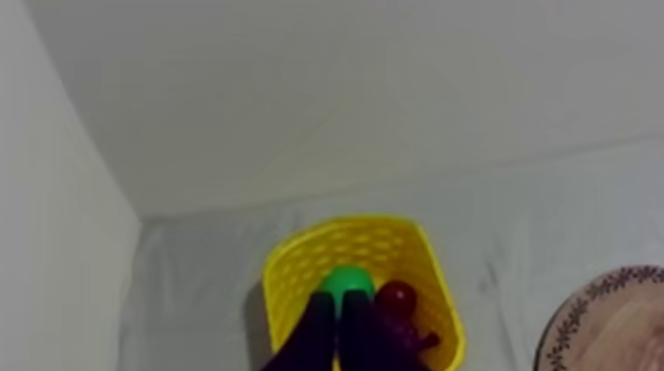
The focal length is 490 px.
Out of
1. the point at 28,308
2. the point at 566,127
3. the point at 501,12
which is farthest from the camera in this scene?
the point at 566,127

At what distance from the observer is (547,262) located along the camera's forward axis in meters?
0.620

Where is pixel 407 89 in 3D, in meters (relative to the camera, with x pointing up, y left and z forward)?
(0.132, -0.104, 0.666)

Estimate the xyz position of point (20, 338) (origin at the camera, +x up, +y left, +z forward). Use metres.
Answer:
(-0.172, 0.345, 0.448)

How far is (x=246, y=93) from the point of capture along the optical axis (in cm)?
66.5

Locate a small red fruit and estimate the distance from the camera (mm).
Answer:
(397, 301), 578 mm

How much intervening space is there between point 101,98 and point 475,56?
1.753 feet

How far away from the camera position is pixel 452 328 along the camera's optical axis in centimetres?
50.1

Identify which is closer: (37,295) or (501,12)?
(37,295)

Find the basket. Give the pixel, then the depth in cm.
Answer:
[297, 267], 57.9 cm

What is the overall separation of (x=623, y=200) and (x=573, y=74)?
207 millimetres

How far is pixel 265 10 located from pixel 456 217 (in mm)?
396

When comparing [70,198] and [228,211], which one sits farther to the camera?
[228,211]

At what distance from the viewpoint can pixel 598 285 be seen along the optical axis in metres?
0.564

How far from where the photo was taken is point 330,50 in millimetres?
623

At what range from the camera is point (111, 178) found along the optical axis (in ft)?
2.420

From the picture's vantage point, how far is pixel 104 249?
26.79 inches

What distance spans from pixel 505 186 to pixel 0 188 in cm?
69.4

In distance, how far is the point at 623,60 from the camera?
0.625 m
